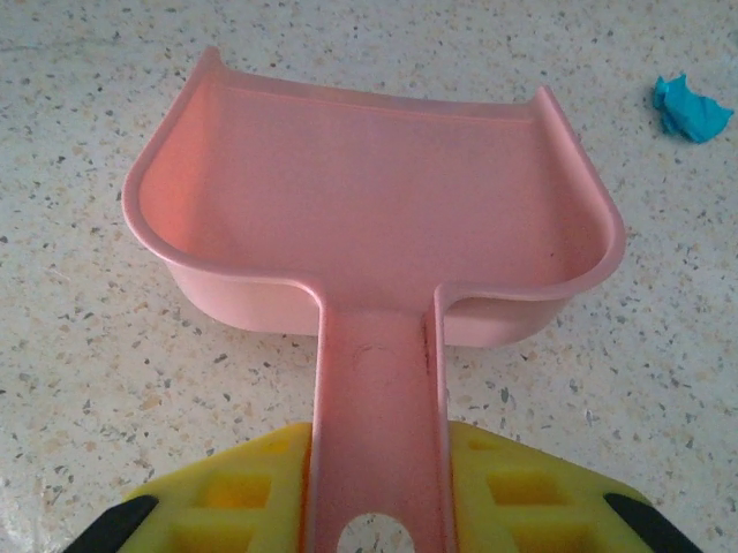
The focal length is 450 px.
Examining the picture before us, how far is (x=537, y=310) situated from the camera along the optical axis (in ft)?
0.354

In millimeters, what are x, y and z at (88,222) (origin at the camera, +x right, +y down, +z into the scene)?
(-101, -21, 159)

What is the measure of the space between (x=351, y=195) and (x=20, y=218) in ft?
0.382

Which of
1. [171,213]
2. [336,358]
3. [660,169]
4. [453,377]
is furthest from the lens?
[660,169]

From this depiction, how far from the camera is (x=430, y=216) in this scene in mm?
163

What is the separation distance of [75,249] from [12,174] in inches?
1.57

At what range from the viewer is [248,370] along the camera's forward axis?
0.148 meters

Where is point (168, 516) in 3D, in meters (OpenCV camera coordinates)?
(-0.028, 0.033, 0.063)

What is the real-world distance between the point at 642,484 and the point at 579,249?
0.273ft

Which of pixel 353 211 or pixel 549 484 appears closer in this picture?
pixel 549 484

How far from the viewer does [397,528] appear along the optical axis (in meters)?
0.137

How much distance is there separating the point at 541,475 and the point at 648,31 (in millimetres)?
262

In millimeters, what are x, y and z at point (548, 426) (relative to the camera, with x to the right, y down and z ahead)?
(61, 50, 154)

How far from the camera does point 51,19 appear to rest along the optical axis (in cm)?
19.0

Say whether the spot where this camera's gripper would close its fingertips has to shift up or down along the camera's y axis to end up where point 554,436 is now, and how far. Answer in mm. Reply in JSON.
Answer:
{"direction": "down", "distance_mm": 18}

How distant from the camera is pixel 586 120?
8.19 inches

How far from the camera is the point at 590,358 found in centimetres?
16.5

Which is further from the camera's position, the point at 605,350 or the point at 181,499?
the point at 605,350

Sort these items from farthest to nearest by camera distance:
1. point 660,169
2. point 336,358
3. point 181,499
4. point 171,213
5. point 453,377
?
point 660,169
point 453,377
point 171,213
point 336,358
point 181,499

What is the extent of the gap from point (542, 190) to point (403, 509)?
13.4cm

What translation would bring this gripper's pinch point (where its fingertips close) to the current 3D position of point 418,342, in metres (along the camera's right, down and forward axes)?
(0.008, -0.022, 0.000)

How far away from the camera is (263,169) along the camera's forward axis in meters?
0.161

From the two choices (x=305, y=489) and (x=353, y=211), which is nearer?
(x=305, y=489)

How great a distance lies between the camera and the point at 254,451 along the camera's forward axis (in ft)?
0.260

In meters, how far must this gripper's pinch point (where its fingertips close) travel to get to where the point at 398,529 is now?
0.061

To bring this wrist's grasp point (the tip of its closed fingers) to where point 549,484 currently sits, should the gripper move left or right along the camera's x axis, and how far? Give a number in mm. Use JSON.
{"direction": "right", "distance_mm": 27}
